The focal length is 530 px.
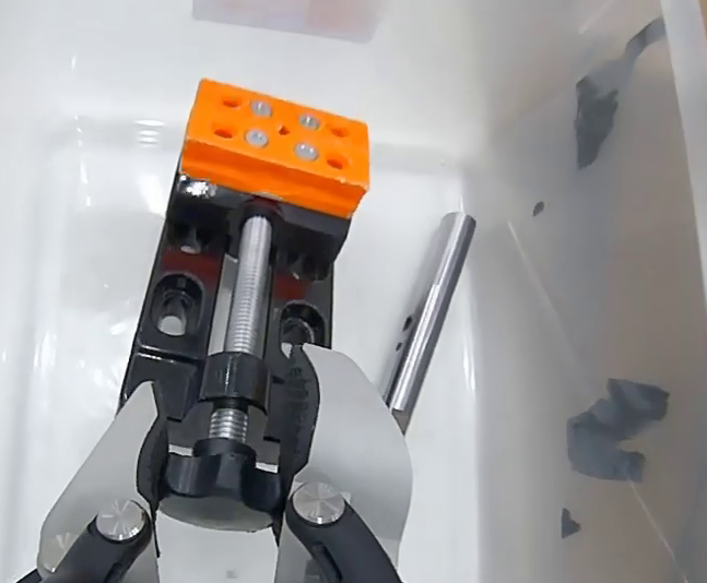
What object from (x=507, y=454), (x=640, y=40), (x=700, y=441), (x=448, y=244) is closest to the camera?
(x=700, y=441)

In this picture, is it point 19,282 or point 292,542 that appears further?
point 19,282

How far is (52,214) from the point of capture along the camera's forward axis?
185 mm

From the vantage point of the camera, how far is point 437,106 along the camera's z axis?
0.714ft

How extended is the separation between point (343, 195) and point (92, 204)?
106 millimetres

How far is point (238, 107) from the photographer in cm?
14.4

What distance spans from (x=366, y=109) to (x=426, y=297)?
0.248 feet

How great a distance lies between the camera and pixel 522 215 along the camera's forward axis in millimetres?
210

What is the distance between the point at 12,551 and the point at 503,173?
22.8 cm

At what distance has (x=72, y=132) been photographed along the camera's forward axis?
0.644 feet

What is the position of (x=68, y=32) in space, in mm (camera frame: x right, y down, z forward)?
(-94, -86, 167)

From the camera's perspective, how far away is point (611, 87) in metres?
0.174

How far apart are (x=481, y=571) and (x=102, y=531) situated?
164 mm

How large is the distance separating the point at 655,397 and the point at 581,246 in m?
0.053

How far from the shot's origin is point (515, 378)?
0.201 metres

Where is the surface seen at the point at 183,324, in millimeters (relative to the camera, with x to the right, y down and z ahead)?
(-46, 8, 134)

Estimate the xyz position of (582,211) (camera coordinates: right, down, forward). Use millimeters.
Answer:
(69, -24, 181)

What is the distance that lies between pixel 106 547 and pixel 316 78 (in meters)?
0.174

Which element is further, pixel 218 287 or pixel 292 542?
pixel 218 287

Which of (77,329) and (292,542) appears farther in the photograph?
(77,329)

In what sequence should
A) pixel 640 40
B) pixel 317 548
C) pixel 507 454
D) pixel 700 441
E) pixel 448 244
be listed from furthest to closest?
pixel 448 244, pixel 507 454, pixel 640 40, pixel 700 441, pixel 317 548

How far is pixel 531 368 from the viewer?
194 millimetres

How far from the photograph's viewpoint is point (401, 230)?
0.736 ft
